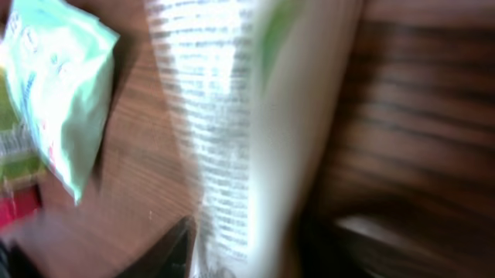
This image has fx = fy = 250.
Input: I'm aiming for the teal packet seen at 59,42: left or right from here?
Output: Left
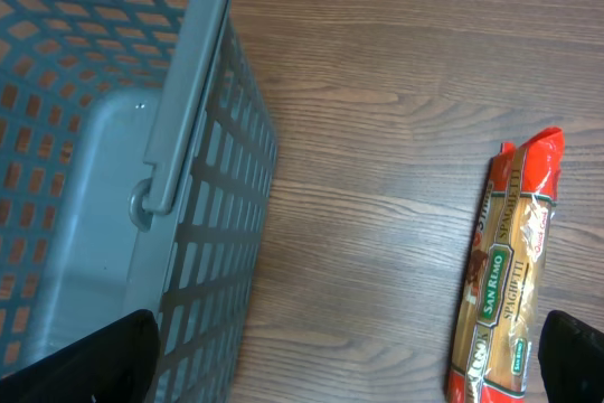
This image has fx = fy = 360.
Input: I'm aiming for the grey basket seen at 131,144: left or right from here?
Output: Left
